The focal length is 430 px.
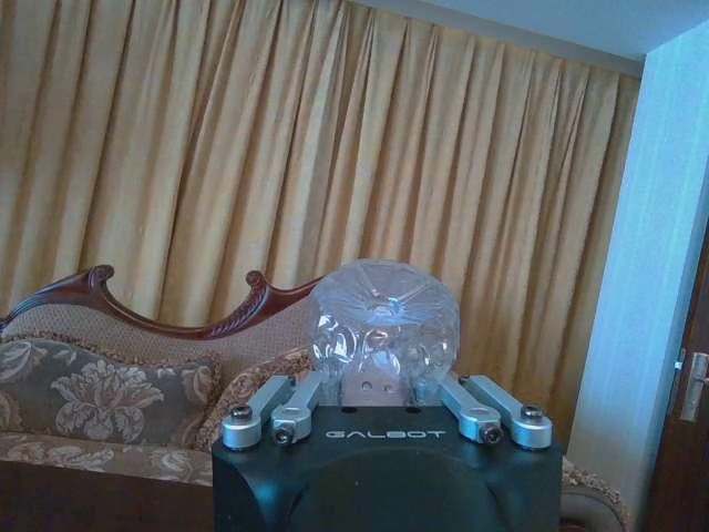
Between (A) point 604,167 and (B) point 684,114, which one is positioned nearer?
(B) point 684,114

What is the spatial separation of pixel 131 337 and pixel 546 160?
86.42 inches

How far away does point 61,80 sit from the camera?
203.8cm

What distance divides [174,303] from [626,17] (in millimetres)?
2399

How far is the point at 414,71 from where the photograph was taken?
2.272 metres

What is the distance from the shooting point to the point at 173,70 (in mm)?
2107

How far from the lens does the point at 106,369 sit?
1387 millimetres

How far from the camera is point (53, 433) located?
4.206ft

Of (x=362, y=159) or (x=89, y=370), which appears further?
(x=362, y=159)

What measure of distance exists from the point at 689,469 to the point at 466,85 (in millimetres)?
1939

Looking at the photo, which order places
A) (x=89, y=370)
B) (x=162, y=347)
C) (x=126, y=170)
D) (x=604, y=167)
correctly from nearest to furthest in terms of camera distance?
(x=89, y=370), (x=162, y=347), (x=126, y=170), (x=604, y=167)

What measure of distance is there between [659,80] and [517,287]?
3.700ft

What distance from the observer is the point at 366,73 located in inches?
87.94

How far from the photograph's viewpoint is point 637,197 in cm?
186.2

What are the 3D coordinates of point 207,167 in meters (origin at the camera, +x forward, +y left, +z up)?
(2.171, 0.711, 0.510)

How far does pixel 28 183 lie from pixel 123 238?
49.6 cm

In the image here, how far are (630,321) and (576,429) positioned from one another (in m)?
0.577

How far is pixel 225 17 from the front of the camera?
6.950 feet

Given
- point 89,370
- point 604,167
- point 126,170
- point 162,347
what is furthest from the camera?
point 604,167

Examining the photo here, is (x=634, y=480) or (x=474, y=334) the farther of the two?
(x=474, y=334)

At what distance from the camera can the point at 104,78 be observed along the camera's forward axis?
6.773 ft

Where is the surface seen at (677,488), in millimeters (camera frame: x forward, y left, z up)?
(1489, -1135, -758)

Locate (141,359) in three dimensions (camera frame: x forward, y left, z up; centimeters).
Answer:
(148.5, 71.6, -31.1)
